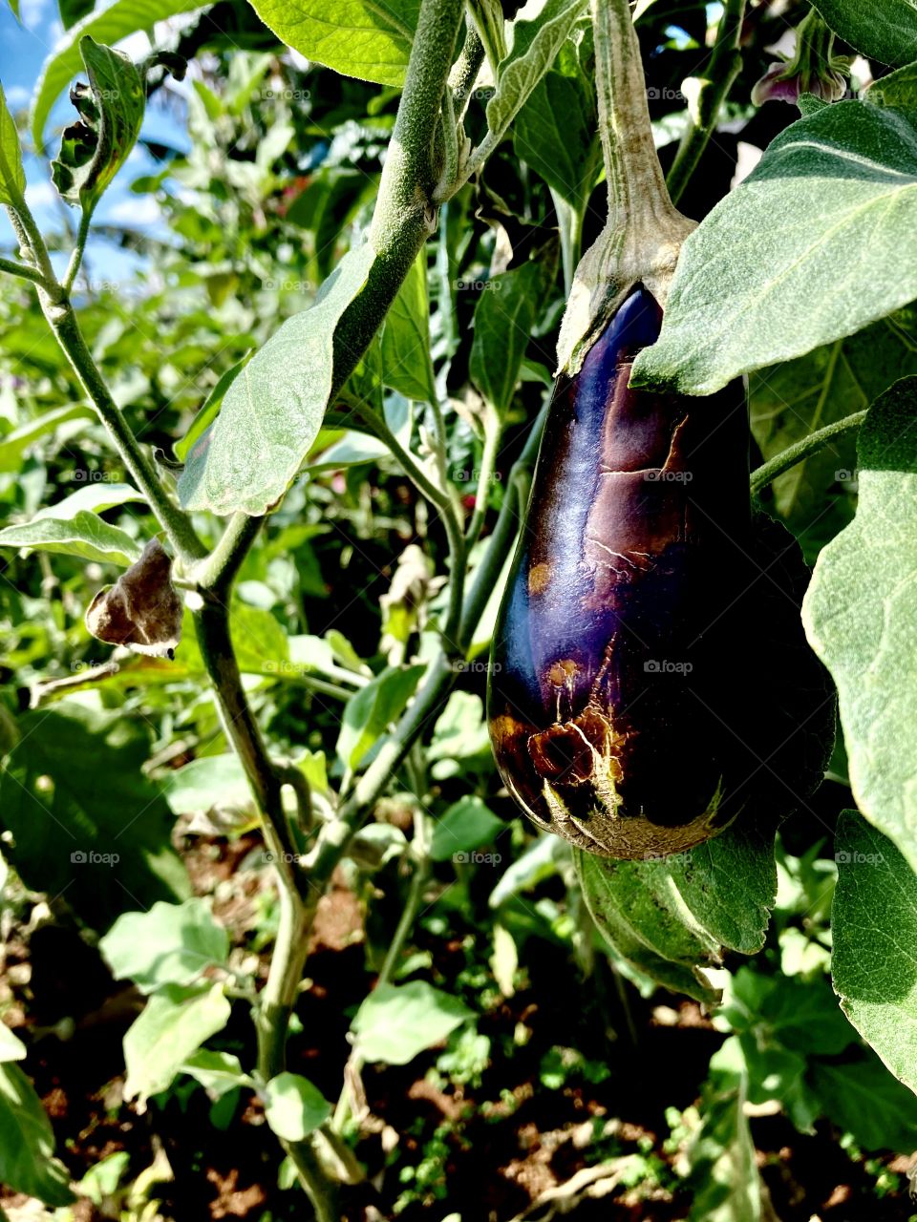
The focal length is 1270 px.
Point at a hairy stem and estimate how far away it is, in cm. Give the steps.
Pixel: (803, 450)
Endpoints: (751, 484), (864, 412)
Apparent span = √((864 - 751)² + (484 - 412)²) = 134 px
Real span ≈ 4.1 cm
Depth = focal length · real span / apparent span = 1270 · 4.1 / 134 = 38.9 cm
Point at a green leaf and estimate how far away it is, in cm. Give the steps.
Pixel: (274, 406)
Endpoints: (213, 511), (367, 242)
Apparent span = √((367 - 213)² + (511 - 242)²) = 310 px
Real span ≈ 7.5 cm
Depth = focal length · real span / apparent span = 1270 · 7.5 / 310 = 30.7 cm
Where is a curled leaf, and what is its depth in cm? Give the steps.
Pixel: (99, 125)
Endpoints: (78, 204), (117, 52)
Apparent span = √((117 - 78)² + (204 - 52)²) = 157 px
Real span ≈ 4.6 cm
Depth = focal length · real span / apparent span = 1270 · 4.6 / 157 = 37.2 cm
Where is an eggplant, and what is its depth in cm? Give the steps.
Pixel: (629, 611)
Endpoints: (615, 855), (645, 288)
Apparent span = √((645 - 615)² + (855 - 288)²) = 568 px
Real span ≈ 15.0 cm
Depth = focal length · real span / apparent span = 1270 · 15.0 / 568 = 33.5 cm
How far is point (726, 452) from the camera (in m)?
0.336
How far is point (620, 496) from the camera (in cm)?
32.9
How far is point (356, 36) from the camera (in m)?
0.372
